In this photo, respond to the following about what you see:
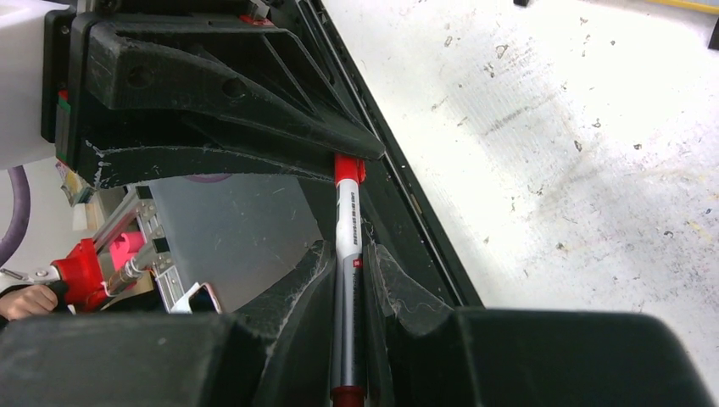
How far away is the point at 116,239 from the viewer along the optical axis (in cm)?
85.2

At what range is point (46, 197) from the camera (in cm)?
207.5

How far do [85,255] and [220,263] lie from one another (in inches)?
18.62

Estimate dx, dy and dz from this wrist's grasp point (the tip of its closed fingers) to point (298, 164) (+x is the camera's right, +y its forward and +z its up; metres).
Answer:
(-0.025, 0.026, 0.036)

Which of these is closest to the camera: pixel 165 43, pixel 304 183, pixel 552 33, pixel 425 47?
pixel 165 43

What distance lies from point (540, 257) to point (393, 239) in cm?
16.5

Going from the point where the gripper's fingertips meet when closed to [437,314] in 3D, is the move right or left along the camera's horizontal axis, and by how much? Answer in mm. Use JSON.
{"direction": "right", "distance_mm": 19}

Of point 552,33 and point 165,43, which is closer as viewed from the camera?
point 165,43

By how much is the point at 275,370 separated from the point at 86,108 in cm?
12.0

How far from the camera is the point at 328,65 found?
0.493 meters

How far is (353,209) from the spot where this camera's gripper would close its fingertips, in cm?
1.7

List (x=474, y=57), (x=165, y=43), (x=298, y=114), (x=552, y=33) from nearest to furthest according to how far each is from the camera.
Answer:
(x=165, y=43)
(x=298, y=114)
(x=552, y=33)
(x=474, y=57)

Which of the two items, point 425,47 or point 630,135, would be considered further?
point 425,47

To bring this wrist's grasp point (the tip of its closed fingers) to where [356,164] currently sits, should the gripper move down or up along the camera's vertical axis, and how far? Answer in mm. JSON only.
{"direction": "up", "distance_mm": 37}

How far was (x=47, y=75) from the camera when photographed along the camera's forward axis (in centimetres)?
11.8

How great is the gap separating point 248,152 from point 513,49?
0.318 metres

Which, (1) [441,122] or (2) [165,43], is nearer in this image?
(2) [165,43]

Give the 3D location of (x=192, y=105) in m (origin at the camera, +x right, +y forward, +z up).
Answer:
(-0.060, 0.133, 0.035)

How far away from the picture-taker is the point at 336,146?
170mm

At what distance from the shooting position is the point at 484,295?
0.396m

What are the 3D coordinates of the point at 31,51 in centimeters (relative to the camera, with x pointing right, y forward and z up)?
(-9.9, 11.1, 4.6)

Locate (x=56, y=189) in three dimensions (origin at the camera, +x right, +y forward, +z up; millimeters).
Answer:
(-1764, 2133, 79)

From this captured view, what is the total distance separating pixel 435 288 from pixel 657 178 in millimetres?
236

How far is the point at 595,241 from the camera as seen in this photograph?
13.23 inches

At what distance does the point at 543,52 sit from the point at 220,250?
565 mm

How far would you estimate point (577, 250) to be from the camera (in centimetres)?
34.5

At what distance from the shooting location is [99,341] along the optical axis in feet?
0.100
